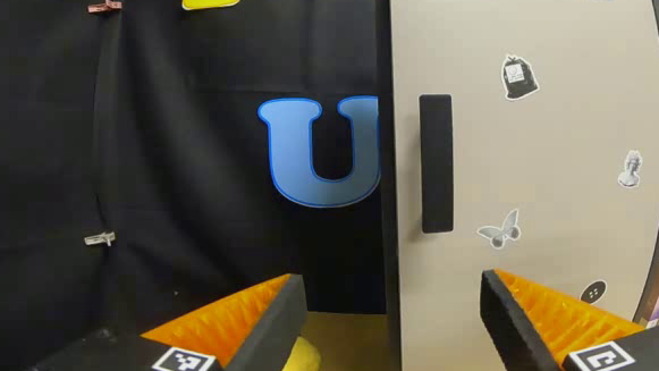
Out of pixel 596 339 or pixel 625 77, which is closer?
pixel 596 339

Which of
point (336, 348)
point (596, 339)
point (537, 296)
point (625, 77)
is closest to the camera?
point (596, 339)

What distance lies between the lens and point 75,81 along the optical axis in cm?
74.5

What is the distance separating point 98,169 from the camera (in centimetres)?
84.9

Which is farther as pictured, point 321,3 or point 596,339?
point 321,3

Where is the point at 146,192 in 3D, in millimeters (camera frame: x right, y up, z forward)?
(-497, -47, 905)

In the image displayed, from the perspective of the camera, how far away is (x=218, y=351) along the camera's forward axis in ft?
0.344

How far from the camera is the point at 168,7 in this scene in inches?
32.18

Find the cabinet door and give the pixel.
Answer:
[538,148]

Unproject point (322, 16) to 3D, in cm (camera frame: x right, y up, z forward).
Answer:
(-2.7, 45.7, 78.7)

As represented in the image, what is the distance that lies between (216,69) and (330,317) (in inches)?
30.35

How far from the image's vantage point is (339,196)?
853 mm

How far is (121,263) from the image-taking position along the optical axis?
0.917 m

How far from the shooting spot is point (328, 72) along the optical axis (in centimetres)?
80.5

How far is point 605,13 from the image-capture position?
0.287m

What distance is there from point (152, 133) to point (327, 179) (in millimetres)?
479

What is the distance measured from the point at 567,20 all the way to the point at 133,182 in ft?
3.353

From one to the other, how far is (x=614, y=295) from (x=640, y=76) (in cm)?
33.3
